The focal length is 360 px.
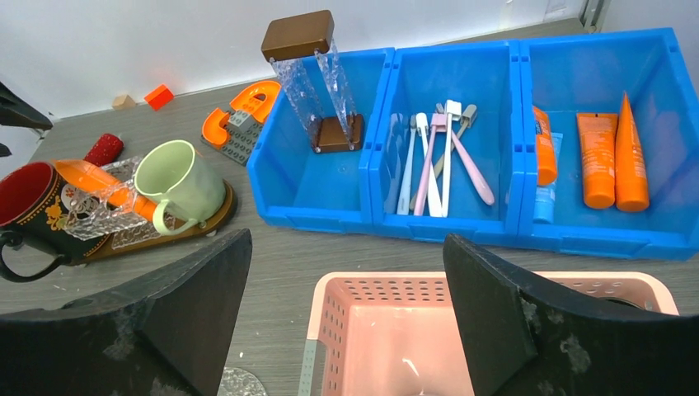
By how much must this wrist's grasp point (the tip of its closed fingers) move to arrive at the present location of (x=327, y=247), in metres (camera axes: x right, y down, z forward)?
(-0.028, 0.047, 0.319)

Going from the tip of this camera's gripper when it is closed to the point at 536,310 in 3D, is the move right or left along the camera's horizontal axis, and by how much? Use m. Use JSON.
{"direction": "right", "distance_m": 0.042}

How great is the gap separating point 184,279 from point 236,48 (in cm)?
69.0

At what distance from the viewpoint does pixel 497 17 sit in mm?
622

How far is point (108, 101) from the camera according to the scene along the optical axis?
800 mm

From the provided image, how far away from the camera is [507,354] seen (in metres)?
0.088

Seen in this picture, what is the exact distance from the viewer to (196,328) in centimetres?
9.9

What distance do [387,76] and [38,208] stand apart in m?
0.475

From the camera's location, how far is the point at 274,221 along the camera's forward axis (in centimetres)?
46.1

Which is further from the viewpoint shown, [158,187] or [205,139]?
[205,139]

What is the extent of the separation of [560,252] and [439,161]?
0.600ft

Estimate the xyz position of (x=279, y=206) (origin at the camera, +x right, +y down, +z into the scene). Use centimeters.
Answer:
(-9.7, 1.0, 48.1)

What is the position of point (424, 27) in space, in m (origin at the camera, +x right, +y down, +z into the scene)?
(0.132, -0.311, 0.643)

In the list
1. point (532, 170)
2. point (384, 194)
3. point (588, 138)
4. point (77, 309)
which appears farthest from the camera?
point (588, 138)

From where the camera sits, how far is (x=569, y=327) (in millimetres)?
63

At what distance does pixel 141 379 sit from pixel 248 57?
71.6 cm

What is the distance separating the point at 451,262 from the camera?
0.138 metres

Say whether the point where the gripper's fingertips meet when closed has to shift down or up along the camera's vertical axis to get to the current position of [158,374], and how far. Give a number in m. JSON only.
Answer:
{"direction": "down", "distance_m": 0.023}

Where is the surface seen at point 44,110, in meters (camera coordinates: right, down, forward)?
(-0.719, -0.207, 0.827)

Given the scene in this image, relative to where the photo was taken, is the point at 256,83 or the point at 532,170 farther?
the point at 256,83

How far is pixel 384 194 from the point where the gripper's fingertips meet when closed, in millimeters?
255

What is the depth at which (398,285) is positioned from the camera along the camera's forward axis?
35.3 centimetres

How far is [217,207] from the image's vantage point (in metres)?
0.503

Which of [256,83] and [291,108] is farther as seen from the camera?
[256,83]

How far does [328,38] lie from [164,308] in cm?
37.7

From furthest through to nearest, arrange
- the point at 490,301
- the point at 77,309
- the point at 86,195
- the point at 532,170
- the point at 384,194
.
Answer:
1. the point at 86,195
2. the point at 384,194
3. the point at 532,170
4. the point at 490,301
5. the point at 77,309

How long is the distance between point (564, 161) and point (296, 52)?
357 mm
